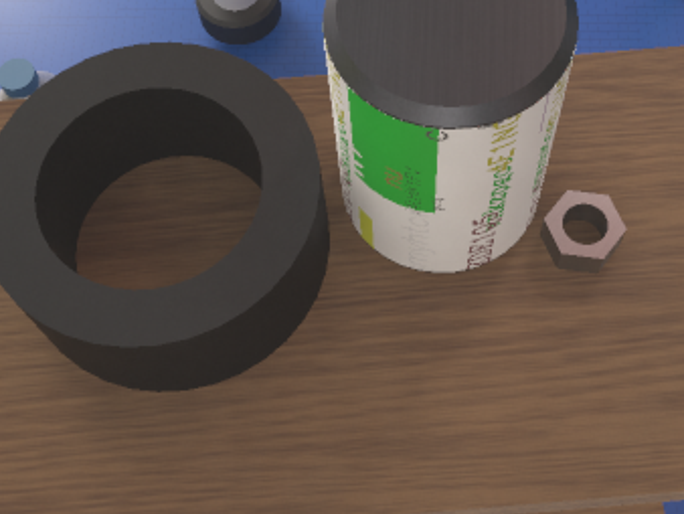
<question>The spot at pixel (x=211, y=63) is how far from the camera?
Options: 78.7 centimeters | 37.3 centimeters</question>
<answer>37.3 centimeters</answer>
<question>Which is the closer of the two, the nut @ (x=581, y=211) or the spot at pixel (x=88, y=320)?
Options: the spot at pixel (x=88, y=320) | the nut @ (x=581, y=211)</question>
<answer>the spot at pixel (x=88, y=320)</answer>
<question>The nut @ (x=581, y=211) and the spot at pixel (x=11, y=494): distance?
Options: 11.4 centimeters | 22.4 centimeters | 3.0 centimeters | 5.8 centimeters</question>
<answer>22.4 centimeters</answer>
